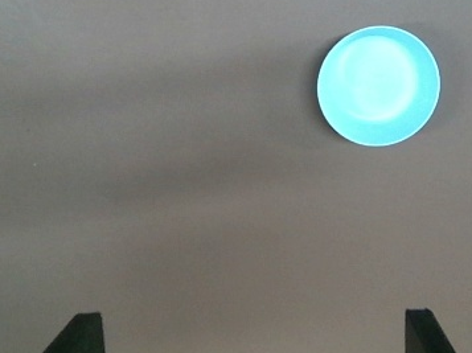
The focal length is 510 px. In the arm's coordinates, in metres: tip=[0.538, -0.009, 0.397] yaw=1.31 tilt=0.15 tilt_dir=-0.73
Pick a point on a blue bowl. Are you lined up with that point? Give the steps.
Blue bowl: pixel (378, 86)
Where the gripper would land: (300, 96)
Gap right in the image ≈ 0.082 m
Gap up in the image ≈ 0.011 m
Image right, in the arm's axes = (cos(yaw), sin(yaw)) = (cos(1.31), sin(1.31)) = (0.258, 0.966)
Image up, in the arm's axes = (-sin(yaw), cos(yaw)) = (-0.966, 0.258)
Move = gap right × image right + gap up × image up = 0.082 × (0.258, 0.966) + 0.011 × (-0.966, 0.258) = (0.011, 0.082) m
New position = tip + move = (0.538, -0.009) + (0.011, 0.082) = (0.549, 0.073) m
Length of the move = √(0.011² + 0.082²) = 0.083 m
Lined up (within 0.02 m)? 0.083 ≥ 0.02, so no
